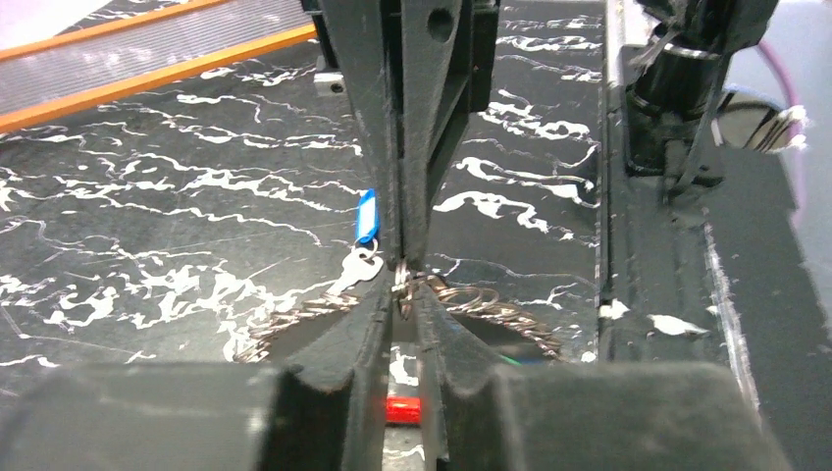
**What direction should the gripper shift laterally to get closer to the key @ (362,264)?**
Left.

**With the gripper not moving, is it right or left that the blue tag must go in the image to align with it?**
Right.

**Does a forward translation of 5 cm leave the gripper's fingertips short of the point level with the key?**
Yes.

